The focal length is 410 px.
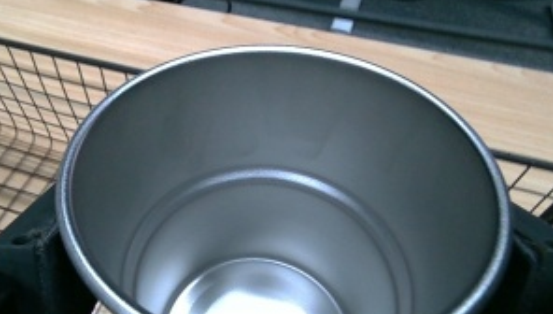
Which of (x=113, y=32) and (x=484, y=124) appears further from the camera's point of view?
(x=113, y=32)

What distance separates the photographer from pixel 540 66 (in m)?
1.378

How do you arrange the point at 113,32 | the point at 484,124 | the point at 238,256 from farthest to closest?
the point at 113,32, the point at 484,124, the point at 238,256

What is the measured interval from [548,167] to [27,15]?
37.4 centimetres

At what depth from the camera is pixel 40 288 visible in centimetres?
5.9

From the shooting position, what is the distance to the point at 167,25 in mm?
330

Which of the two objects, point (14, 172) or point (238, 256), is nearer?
point (238, 256)

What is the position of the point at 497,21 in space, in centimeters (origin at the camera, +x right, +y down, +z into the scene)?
(76.9, -47.3, 153.6)

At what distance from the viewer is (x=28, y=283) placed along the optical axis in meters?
0.059

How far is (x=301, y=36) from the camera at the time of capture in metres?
0.330

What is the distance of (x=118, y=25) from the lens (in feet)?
1.069

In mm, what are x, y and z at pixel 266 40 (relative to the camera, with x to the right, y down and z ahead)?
(-9, -91, 324)

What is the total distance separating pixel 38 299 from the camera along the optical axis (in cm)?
6.0

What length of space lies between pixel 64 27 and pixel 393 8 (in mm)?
1435

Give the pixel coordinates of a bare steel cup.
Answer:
(284, 225)

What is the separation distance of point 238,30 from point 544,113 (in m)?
0.223

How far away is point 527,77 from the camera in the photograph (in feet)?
1.031

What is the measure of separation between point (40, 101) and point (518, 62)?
147.2 cm
